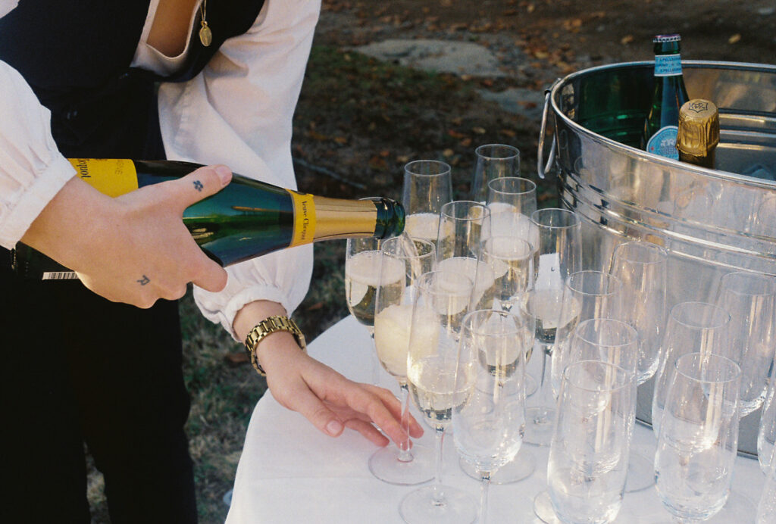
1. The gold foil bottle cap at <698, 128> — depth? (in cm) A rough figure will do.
It's roughly 107cm from the lens.
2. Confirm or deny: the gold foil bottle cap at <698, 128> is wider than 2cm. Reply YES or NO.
YES.
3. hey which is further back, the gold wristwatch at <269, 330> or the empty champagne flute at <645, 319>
The gold wristwatch, by depth.
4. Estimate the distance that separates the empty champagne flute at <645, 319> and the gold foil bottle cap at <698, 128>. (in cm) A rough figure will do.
Somewhere around 19cm.
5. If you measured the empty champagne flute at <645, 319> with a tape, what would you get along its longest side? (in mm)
Maybe 205mm.
